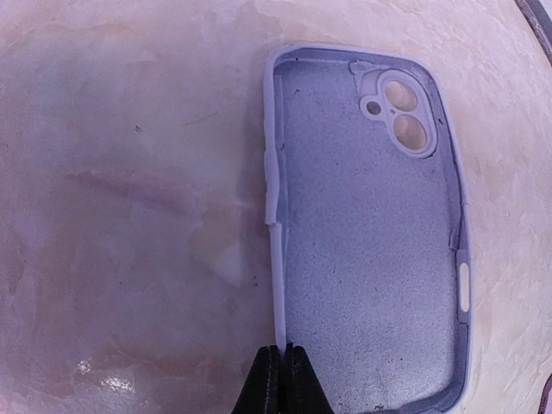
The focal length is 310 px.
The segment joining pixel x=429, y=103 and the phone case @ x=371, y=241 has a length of 72 millimeters.
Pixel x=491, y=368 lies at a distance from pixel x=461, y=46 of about 200 millimeters.
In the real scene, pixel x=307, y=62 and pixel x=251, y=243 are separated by 75 millimeters, point to point.
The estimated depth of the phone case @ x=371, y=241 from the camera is 105 millimeters.
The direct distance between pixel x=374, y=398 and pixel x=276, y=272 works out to 63 millimeters.
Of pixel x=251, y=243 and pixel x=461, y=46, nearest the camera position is pixel x=251, y=243.
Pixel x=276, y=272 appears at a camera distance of 97 millimeters.
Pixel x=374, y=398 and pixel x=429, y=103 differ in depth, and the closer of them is pixel x=374, y=398.
